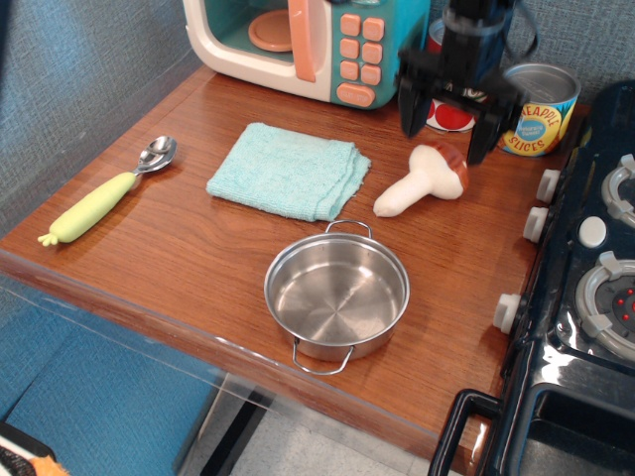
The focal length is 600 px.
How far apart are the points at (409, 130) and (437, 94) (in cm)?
3.9
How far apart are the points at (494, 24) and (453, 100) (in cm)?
6.7
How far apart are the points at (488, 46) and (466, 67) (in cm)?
2.0
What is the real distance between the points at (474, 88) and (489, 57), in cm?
2.5
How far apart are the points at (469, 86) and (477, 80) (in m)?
0.009
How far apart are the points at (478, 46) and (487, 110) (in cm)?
5.2
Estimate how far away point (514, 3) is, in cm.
38.6
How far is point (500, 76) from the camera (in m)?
0.43
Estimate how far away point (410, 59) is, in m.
0.45
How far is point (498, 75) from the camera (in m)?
0.43
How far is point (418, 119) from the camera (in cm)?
48.1
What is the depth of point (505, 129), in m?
0.43
